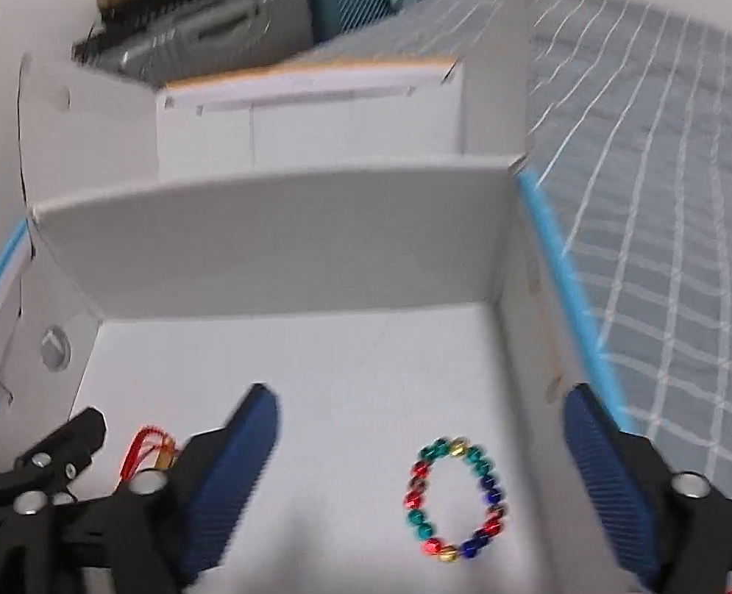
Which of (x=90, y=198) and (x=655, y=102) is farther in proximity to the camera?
(x=655, y=102)

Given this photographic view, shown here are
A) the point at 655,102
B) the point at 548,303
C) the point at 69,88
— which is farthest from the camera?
the point at 655,102

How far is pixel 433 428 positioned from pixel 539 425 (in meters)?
0.065

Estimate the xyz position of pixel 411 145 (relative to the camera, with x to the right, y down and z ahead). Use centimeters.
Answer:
(4.5, -15.6, 45.1)

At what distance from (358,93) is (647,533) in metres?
0.460

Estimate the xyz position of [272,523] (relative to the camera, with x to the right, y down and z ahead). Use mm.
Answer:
(-57, 129, 234)

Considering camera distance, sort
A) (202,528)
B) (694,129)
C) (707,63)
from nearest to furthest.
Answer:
(202,528) → (694,129) → (707,63)

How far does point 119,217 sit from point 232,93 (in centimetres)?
24.6

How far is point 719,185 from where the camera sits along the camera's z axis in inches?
16.46

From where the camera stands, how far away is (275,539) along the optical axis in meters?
0.227

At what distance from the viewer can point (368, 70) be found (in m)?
0.433

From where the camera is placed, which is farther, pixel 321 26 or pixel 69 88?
pixel 321 26

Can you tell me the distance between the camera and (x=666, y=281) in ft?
1.030

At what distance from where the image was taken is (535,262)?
8.50 inches

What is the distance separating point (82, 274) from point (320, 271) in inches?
7.45

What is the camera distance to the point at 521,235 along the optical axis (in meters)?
0.241

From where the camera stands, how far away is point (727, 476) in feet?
0.671

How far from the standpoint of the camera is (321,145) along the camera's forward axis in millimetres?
455

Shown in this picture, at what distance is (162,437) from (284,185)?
0.588ft

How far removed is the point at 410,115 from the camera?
1.453 ft

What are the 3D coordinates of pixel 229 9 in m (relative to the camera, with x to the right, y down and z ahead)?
(-0.268, -0.515, 0.682)

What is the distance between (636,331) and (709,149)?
0.413 meters

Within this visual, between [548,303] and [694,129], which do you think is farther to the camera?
[694,129]
